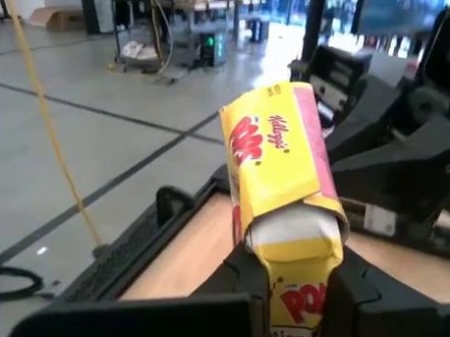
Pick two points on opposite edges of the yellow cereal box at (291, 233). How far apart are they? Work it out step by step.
True size ≈ 7.9 cm
Edge pixels: (253, 90), (318, 333)
Apparent size = √((318 - 253)² + (333 - 90)²) = 252 px
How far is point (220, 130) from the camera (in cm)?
289.6
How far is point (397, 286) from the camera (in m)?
0.064
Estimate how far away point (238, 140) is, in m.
0.102
